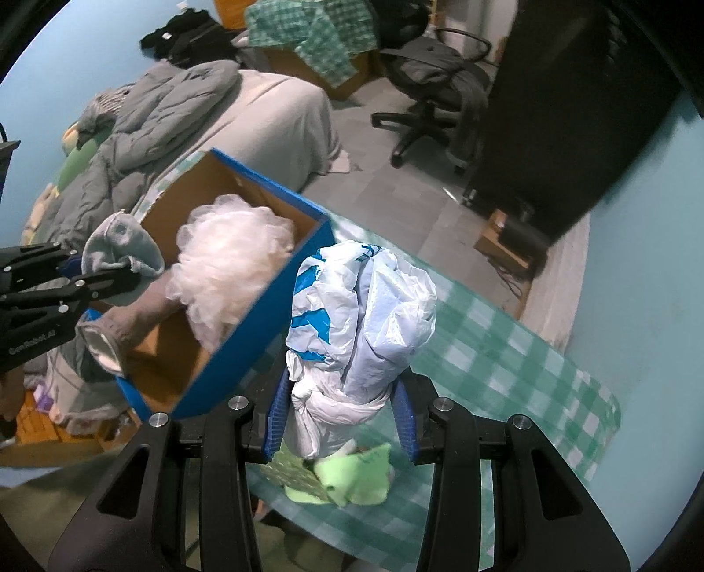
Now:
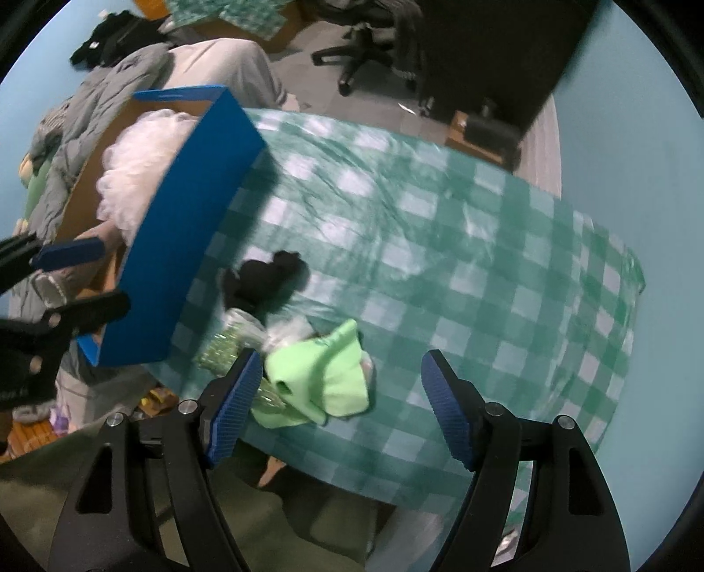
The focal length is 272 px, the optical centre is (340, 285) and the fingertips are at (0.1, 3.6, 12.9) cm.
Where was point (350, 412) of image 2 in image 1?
[369, 503]
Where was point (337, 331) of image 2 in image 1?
[374, 449]
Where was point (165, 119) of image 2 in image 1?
[259, 226]
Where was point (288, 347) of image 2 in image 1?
[337, 459]
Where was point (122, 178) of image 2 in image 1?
[204, 276]
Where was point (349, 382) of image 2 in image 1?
[375, 484]
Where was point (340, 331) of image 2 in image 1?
[377, 450]
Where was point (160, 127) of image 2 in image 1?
[253, 236]
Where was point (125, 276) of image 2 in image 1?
[198, 376]
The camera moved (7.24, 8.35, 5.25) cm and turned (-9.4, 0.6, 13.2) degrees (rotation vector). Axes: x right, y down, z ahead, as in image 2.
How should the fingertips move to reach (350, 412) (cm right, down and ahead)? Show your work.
Match in image 1: (369, 503)
Lens distortion: too large to triangulate
Estimated depth: about 22.1 cm
Right of the camera: about 0.9 cm
Down from the camera: about 11.2 cm
From the fingertips = (right, down, depth) - fingertips = (0.9, 11.2, 22.1) - (0.1, 3.6, 12.9) = (0.8, 7.6, 9.2) cm
Between the fingers? no
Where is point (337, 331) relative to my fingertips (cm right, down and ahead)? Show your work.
Match in image 1: (374, 449)
Lens distortion: too large to triangulate
Estimated depth: about 22.4 cm
Right of the camera = (x - centre x) * depth / focal length = (337 - 340) * 22.4 / 272 = -0.2 cm
Down from the camera = (y - centre y) * depth / focal length = (331 - 285) * 22.4 / 272 = 3.8 cm
From the fingertips = (right, down, depth) - fingertips = (-0.2, 3.8, 22.4) - (0.1, 3.6, 12.9) = (-0.3, 0.2, 9.5) cm
Between the fingers? no
